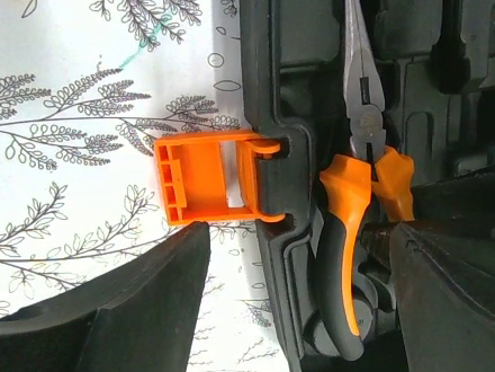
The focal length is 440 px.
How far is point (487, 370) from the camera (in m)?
0.073
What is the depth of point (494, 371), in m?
0.070
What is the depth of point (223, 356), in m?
0.218
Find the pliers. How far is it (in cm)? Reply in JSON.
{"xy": [375, 169], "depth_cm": 18.5}
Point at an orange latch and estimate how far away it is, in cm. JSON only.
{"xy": [189, 160], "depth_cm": 17.6}
